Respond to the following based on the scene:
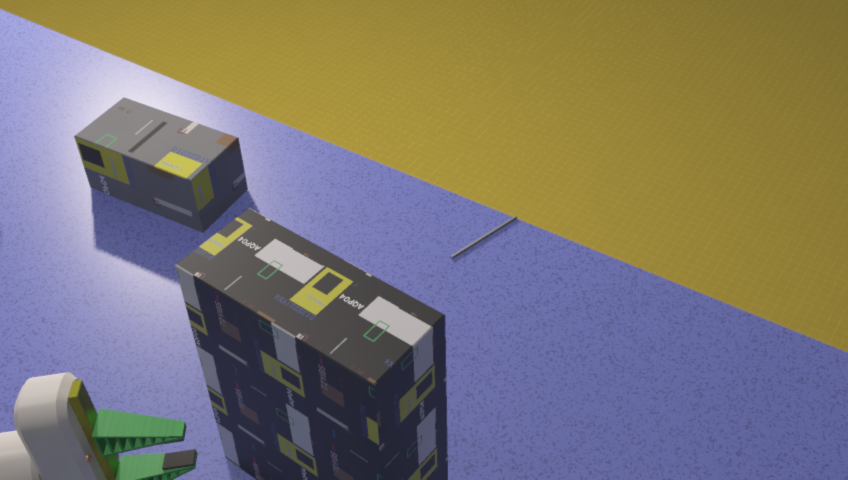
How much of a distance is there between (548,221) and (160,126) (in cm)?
131.0

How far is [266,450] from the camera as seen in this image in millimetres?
742

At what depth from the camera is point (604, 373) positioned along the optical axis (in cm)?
85.3

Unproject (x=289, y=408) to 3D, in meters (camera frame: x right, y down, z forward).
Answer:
(-0.086, 0.107, 0.677)

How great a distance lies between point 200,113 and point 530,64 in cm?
160.9

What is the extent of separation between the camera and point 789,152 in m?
2.349

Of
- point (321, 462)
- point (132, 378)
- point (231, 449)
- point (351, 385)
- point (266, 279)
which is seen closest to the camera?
point (351, 385)

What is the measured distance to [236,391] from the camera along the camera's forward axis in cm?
71.5

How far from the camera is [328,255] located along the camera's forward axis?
0.663 metres

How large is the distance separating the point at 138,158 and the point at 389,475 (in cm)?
44.7

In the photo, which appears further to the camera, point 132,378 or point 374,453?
point 132,378

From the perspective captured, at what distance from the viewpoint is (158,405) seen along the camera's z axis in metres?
0.841

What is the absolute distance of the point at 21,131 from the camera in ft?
3.628

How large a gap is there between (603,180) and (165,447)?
1.621 m

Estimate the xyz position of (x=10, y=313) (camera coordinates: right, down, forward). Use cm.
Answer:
(-35.7, 6.3, 91.8)

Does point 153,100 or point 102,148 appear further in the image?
point 153,100

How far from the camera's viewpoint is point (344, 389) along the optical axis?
24.14 inches
